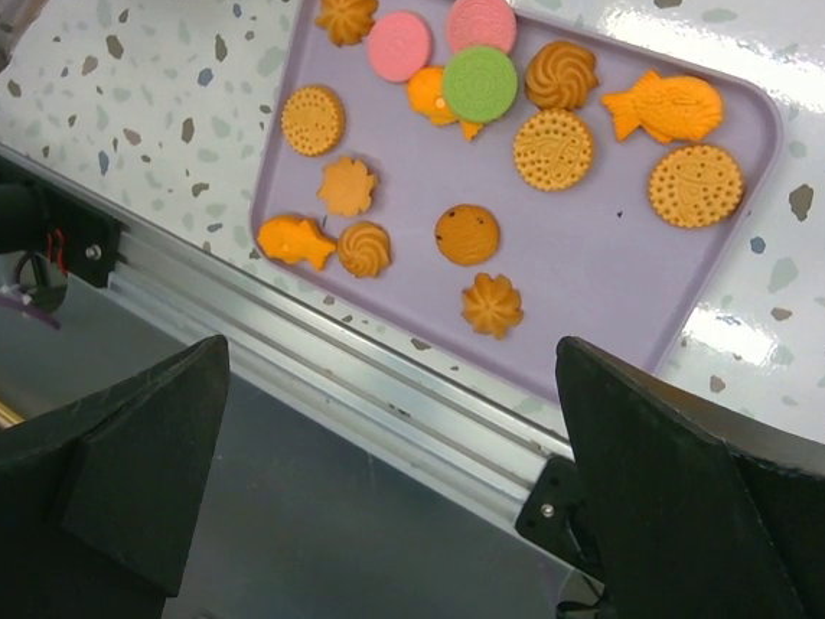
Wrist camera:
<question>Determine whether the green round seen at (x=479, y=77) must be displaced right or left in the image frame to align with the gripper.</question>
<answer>Left</answer>
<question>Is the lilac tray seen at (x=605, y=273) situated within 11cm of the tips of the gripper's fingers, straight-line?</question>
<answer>No</answer>
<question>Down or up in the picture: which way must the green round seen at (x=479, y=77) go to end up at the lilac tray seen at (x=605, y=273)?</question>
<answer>Down</answer>
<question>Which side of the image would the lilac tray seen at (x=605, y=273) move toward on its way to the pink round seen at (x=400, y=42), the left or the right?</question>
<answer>Left</answer>
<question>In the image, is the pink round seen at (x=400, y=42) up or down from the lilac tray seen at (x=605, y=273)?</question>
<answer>Up</answer>
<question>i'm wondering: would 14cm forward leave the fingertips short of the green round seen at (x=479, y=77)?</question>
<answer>Yes</answer>
